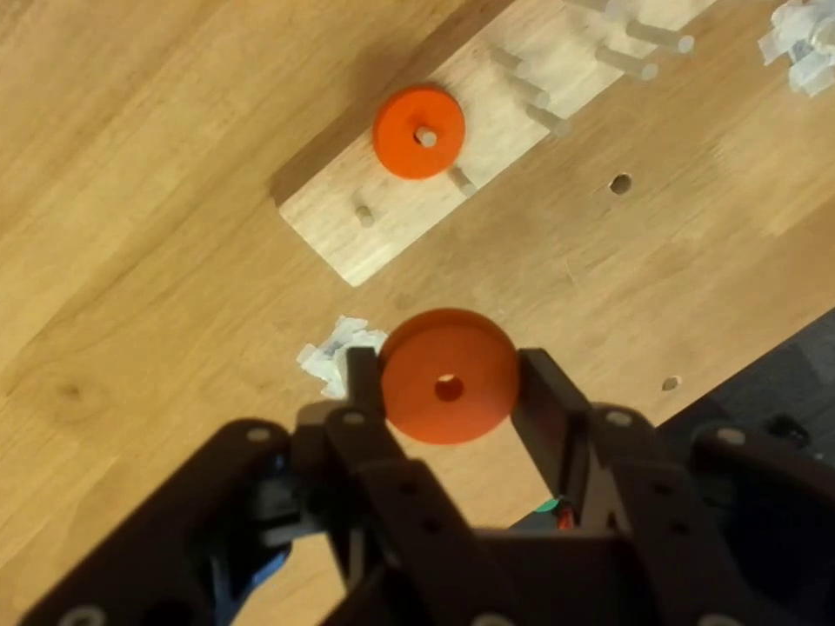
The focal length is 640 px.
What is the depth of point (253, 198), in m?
0.280
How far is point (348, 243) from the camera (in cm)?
28.5
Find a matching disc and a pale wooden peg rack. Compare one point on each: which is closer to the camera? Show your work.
Matching disc: at (397, 130), depth ≈ 25.2 cm
Pale wooden peg rack: at (410, 209), depth ≈ 28.0 cm
Depths: 25.2 < 28.0
Answer: matching disc
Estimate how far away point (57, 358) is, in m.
0.309
